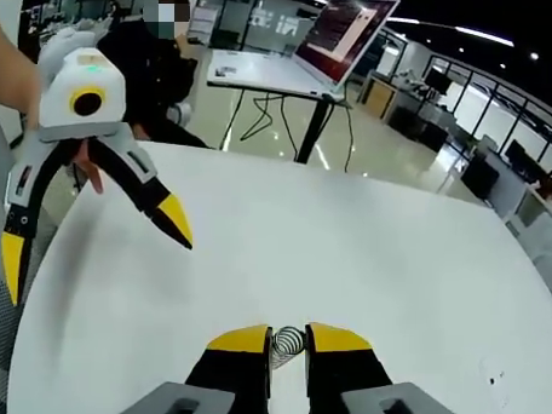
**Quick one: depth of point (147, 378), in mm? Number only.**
161

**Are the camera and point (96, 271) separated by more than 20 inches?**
no

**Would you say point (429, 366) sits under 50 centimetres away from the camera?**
yes

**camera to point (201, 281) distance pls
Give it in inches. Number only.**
10.1

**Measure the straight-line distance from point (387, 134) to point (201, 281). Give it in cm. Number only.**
450.6

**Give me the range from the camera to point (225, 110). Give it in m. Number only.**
2.621

